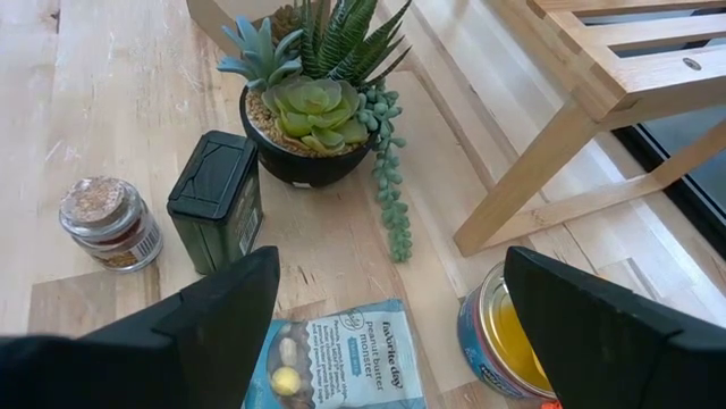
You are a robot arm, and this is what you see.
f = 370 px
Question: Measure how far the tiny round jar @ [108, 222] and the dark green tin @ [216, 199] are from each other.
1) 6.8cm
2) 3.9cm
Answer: 1)

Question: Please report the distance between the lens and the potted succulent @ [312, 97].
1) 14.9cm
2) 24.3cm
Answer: 2)

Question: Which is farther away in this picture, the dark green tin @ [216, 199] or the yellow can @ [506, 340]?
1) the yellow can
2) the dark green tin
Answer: 1)

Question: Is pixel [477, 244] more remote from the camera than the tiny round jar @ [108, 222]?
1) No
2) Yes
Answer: 2)

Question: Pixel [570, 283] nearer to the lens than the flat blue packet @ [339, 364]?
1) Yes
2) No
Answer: 1)

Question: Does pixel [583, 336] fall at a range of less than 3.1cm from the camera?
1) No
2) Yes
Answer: 1)

